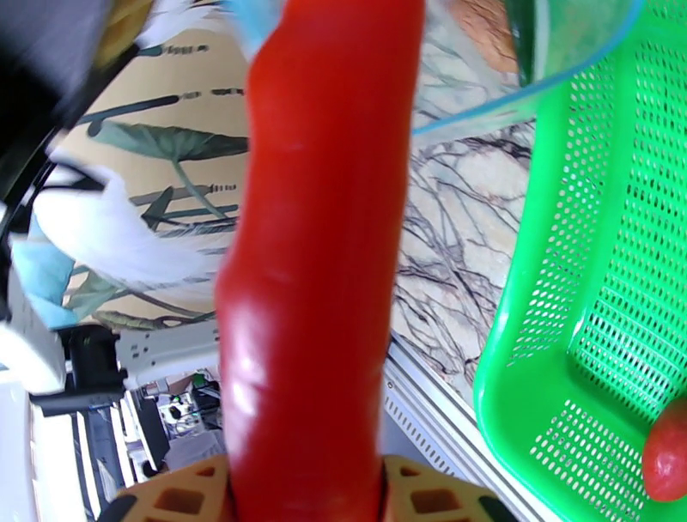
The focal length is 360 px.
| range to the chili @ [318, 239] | 6 centimetres |
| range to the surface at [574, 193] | 18 centimetres |
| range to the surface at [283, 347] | 6 centimetres |
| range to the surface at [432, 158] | 36 centimetres |
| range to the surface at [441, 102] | 32 centimetres |
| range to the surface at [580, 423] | 20 centimetres |
